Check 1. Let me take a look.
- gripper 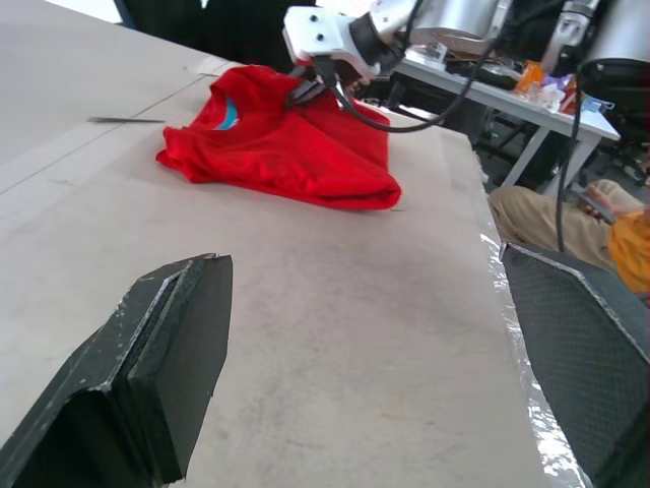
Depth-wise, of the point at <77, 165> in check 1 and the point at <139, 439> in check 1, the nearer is the point at <139, 439> in check 1.
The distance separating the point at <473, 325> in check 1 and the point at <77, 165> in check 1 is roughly 33cm.
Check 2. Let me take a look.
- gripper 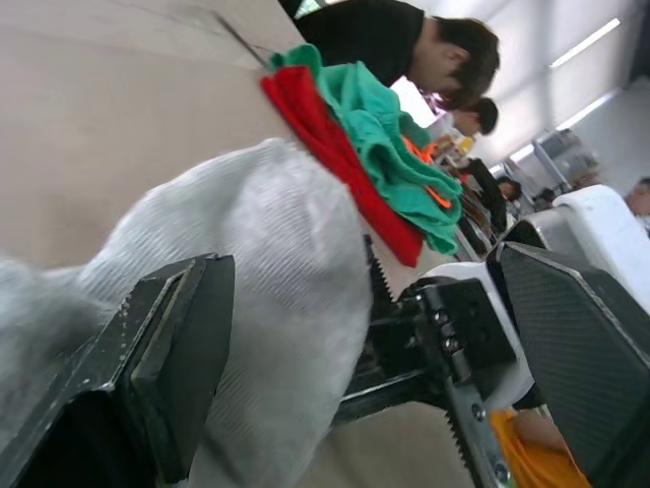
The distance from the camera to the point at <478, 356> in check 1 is 26cm.
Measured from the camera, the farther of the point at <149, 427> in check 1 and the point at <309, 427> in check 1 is the point at <309, 427> in check 1.
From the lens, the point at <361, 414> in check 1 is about 21cm away.
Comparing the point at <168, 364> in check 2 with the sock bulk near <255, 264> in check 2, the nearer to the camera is the point at <168, 364> in check 2.
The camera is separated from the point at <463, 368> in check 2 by 13cm.
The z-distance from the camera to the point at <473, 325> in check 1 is 29cm.
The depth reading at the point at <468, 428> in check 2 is 13cm.
